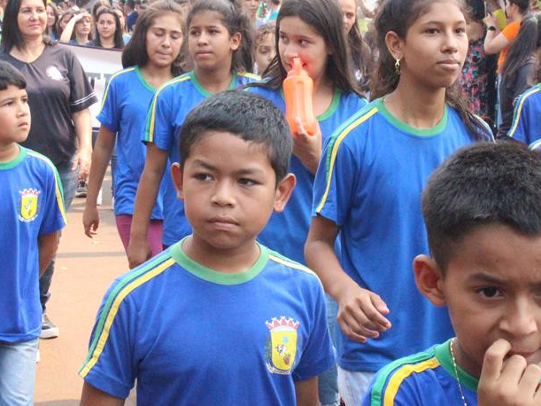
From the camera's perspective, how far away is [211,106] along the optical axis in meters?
2.79

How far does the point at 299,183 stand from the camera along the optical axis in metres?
4.19

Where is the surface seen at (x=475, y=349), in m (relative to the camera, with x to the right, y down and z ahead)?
(0.34, 0.24, 1.76)

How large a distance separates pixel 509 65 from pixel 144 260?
16.7 ft

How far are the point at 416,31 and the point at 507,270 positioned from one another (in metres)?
1.89

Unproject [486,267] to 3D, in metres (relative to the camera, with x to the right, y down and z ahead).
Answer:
(0.36, 0.11, 1.74)

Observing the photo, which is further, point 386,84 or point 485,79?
point 485,79

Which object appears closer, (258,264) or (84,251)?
(258,264)

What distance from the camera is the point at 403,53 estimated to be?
140 inches

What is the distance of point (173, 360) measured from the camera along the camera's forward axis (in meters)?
2.52

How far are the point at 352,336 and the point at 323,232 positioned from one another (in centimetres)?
68

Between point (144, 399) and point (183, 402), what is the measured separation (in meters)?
0.11

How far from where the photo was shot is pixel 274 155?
2.81 m

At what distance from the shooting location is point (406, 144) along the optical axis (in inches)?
134

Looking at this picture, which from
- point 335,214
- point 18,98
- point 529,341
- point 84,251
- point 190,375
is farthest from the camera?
point 84,251

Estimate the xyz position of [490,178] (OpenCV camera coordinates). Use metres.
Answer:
(0.38, -0.04, 1.83)

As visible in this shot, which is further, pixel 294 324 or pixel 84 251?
pixel 84 251

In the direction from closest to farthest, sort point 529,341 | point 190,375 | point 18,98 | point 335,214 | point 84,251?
point 529,341 → point 190,375 → point 335,214 → point 18,98 → point 84,251

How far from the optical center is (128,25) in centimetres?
1858

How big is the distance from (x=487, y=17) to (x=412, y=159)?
9.28 m

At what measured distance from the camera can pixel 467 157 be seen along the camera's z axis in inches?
75.5

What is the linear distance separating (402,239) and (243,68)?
228 cm

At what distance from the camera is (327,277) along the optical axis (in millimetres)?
3234
